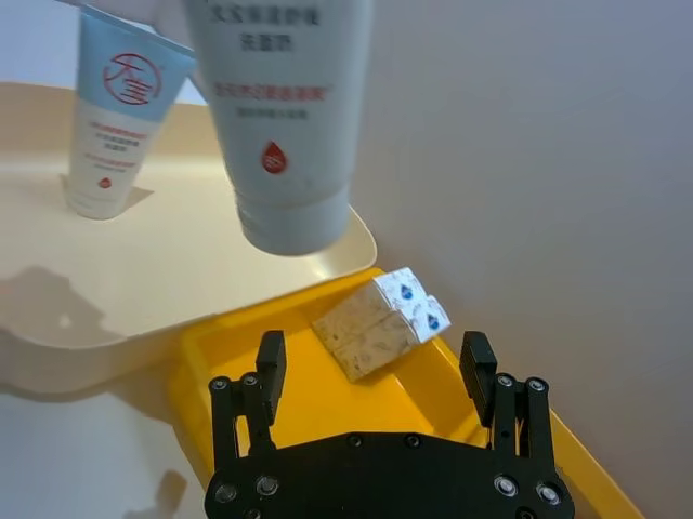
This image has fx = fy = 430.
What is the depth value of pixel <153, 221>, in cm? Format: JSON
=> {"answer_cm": 42.0}
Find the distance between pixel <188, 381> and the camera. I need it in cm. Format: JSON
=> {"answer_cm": 28.1}
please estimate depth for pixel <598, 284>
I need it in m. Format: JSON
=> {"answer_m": 0.344}
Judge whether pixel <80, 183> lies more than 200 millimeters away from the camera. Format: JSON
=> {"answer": true}
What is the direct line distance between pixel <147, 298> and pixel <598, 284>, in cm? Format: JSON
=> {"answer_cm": 37.6}
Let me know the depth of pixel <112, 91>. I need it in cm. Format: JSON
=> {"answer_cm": 31.3}
